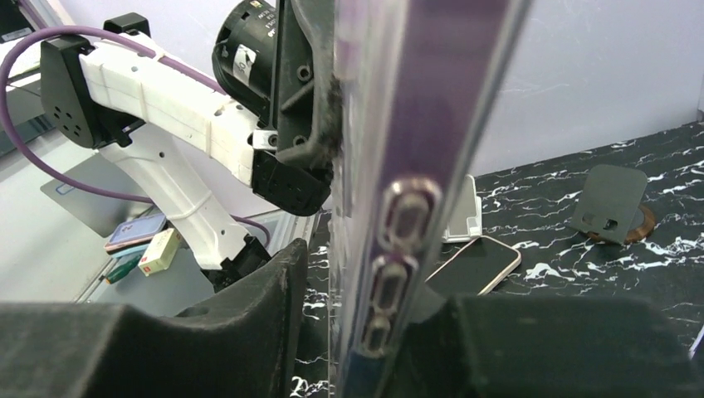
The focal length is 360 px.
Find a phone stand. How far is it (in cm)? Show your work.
Pixel: (612, 217)
Opposite edges: (609, 241), (621, 168)
Size in the image = √((621 - 609)² + (241 - 168)²) = 74 px
Physical size ≈ 9.8 cm
Depth = focal length × physical size / size in the image = 360 × 9.8 / 74 = 47.7 cm
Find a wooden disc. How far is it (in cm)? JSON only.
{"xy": [643, 230], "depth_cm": 46.9}
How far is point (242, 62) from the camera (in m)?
0.236
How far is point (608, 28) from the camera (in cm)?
58.3
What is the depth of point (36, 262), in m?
1.936
